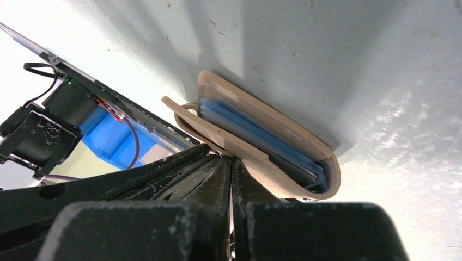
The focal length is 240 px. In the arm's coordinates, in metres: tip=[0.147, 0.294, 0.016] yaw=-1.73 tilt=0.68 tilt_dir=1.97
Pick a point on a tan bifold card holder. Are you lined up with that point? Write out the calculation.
Tan bifold card holder: pixel (216, 88)
Where the gripper would land if lowered straight down: (242, 143)
Offset right in the picture ≈ -0.011 m
Offset up in the picture ≈ 0.065 m
Picture right, in the arm's axes = (cos(yaw), sin(yaw)) = (cos(-1.73), sin(-1.73)) = (-0.159, -0.987)
Picture up, in the arm's axes = (-sin(yaw), cos(yaw)) = (0.987, -0.159)
Move = offset right × picture right + offset up × picture up = -0.011 × (-0.159, -0.987) + 0.065 × (0.987, -0.159) = (0.066, 0.001) m
New position = tip + move = (0.147, 0.294) + (0.066, 0.001) = (0.213, 0.295) m
Length of the move = √(0.066² + 0.001²) = 0.066 m
Lined up (within 0.02 m)? 0.066 ≥ 0.02, so no
